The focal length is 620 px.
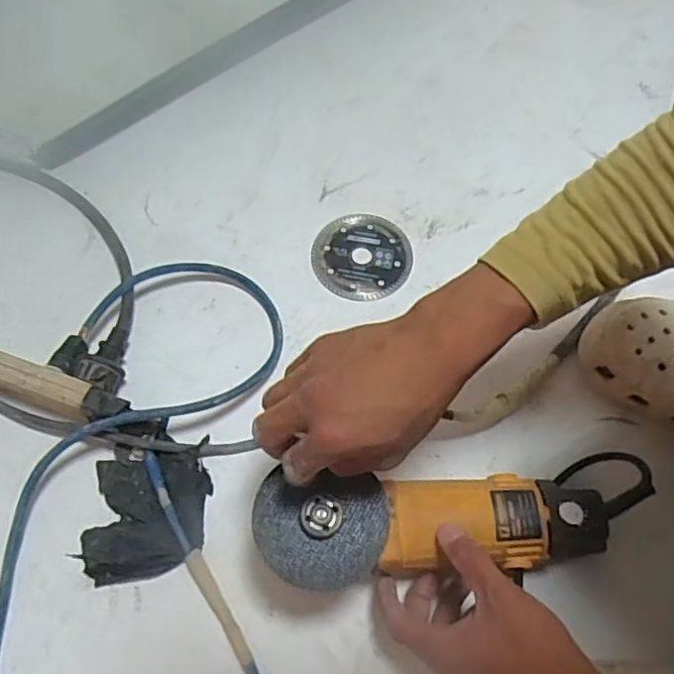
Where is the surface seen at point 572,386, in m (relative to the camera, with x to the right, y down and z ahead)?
(0.213, 0.044, 0.556)

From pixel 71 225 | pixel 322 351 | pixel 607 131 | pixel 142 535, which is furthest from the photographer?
pixel 607 131

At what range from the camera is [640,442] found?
0.533 metres

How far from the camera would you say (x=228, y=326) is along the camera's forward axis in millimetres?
575

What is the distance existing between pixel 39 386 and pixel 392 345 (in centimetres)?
31.0

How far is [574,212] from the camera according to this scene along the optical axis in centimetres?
35.7

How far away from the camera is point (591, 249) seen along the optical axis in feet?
1.163

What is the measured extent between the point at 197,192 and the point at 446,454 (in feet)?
1.181

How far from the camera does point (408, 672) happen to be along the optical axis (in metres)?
0.460

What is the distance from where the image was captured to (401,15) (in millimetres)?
759

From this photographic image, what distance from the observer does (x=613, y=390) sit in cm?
54.7

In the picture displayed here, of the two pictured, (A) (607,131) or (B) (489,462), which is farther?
(A) (607,131)

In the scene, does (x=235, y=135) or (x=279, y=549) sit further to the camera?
(x=235, y=135)

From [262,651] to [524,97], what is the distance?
0.635 meters

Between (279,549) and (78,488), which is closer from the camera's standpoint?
(279,549)

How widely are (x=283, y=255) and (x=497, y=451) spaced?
0.892 feet

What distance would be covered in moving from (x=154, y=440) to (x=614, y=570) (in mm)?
388

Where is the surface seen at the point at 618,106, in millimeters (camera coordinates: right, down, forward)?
(332, -271, 717)

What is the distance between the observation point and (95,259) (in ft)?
1.996

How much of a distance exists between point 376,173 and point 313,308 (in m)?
0.178

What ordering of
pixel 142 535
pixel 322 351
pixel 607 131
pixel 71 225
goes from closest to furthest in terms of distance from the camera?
pixel 322 351 < pixel 142 535 < pixel 71 225 < pixel 607 131

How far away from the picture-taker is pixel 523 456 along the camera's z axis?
531 millimetres

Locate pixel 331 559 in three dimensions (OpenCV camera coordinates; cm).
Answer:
(-0.4, 14.7, 40.9)
